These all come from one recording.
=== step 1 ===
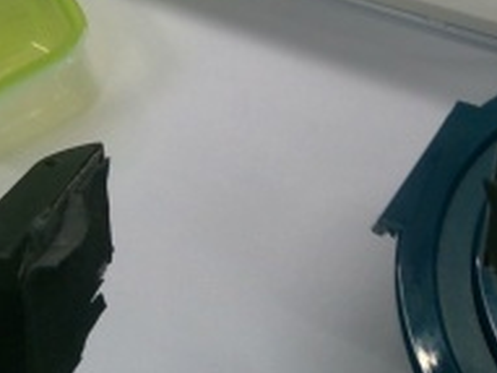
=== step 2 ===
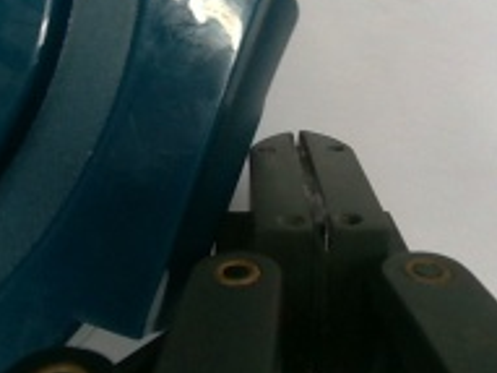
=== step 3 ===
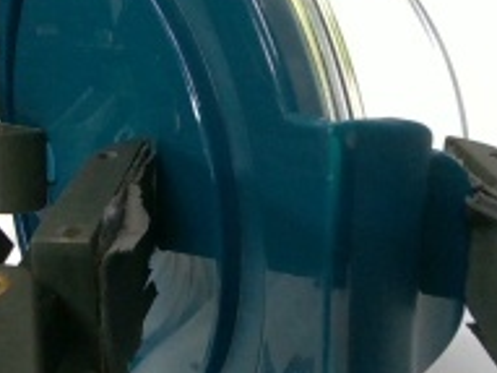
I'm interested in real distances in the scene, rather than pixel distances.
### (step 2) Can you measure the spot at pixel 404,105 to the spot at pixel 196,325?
11.2 centimetres

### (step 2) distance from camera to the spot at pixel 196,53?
8.1 centimetres

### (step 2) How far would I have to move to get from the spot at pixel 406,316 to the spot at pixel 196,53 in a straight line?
4.5 centimetres

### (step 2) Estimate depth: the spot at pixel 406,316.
6.7 centimetres

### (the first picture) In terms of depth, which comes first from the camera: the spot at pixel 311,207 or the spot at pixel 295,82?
The spot at pixel 311,207

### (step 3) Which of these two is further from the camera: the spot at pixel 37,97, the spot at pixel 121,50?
The spot at pixel 37,97

